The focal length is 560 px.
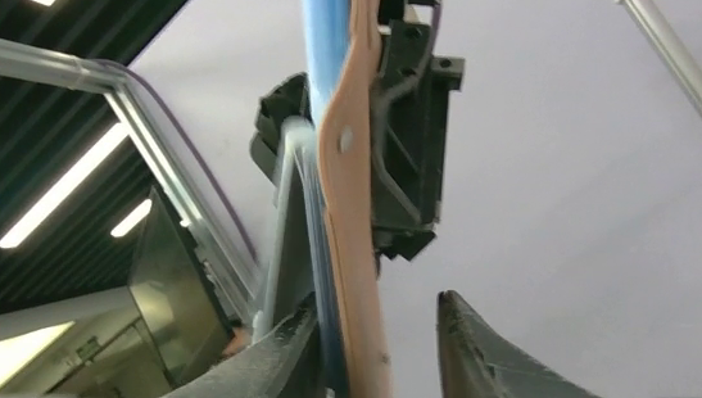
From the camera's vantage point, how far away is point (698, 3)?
566mm

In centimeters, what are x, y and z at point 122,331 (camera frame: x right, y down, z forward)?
(-205.1, 120.6, 507.1)

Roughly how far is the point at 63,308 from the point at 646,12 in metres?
4.839

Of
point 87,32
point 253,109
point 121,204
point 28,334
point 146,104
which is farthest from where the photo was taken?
point 28,334

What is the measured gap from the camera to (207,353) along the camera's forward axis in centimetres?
68.6

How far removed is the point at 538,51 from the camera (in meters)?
0.630

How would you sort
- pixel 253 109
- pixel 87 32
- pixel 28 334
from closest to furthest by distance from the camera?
pixel 253 109
pixel 87 32
pixel 28 334

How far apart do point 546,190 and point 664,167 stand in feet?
0.416

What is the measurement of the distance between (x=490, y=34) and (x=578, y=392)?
0.627 meters

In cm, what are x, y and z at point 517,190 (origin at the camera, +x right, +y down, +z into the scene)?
(19.8, -1.0, 64.5)

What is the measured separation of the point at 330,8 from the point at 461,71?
182mm

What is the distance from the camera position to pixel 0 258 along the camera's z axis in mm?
3508

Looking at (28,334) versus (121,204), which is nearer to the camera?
(121,204)

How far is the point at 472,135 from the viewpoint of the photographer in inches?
26.12

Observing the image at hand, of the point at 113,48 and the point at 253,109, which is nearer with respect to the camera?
the point at 253,109

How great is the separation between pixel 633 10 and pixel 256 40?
492mm

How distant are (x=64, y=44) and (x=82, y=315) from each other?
284.3 cm

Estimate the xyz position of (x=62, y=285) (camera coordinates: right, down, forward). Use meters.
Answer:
(-2.165, 0.660, 4.281)

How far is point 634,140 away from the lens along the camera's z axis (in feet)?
1.950

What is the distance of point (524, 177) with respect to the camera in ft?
2.105

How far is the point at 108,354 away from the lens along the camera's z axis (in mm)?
4997

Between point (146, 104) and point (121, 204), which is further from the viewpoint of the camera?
point (121, 204)

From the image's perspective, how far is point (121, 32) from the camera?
8.188 ft
